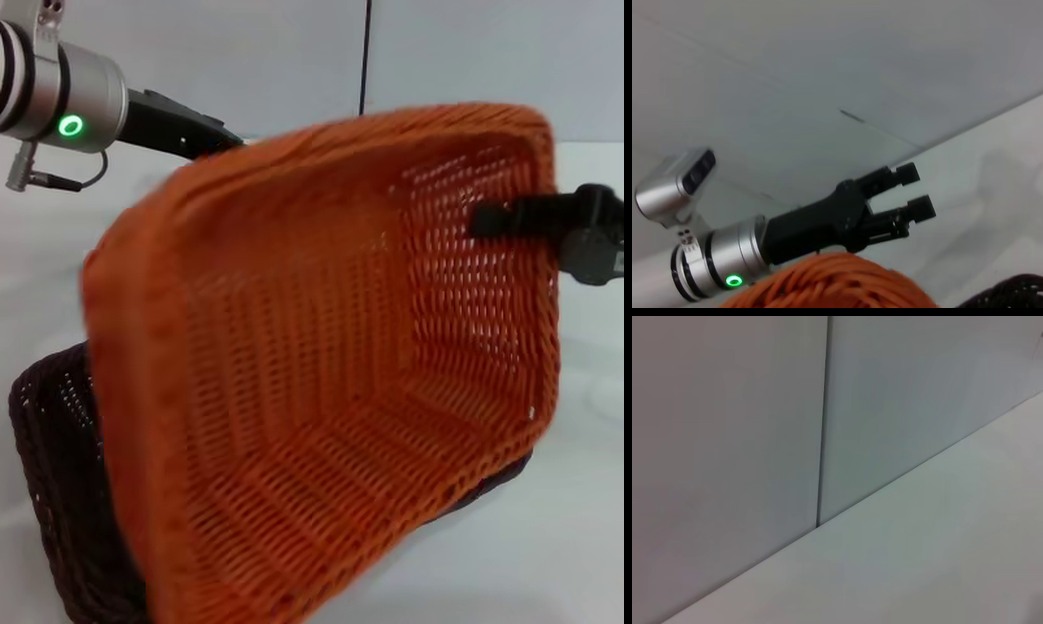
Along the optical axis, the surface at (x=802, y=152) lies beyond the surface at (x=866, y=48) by 0.18 metres.
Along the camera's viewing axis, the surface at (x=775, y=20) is 0.49 metres out.
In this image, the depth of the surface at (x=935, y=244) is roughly 0.53 metres.
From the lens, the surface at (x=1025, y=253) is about 0.40 metres away.
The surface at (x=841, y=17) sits 0.47 metres from the camera.
